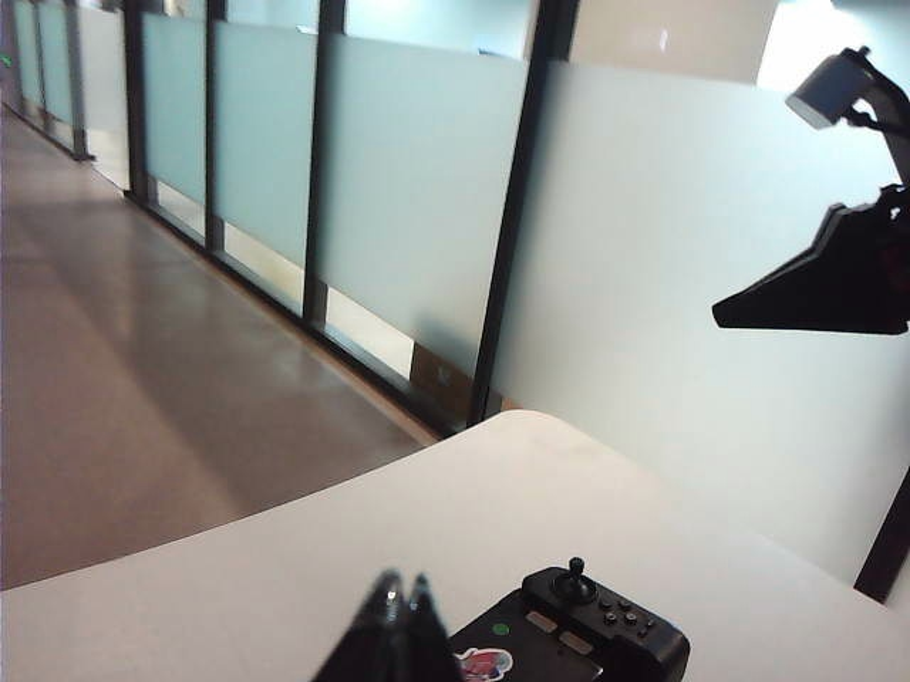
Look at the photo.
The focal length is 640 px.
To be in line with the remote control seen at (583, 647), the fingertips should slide 3 in to the right.
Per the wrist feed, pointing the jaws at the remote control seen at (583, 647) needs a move down.
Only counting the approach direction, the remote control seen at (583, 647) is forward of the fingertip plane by 7 in.
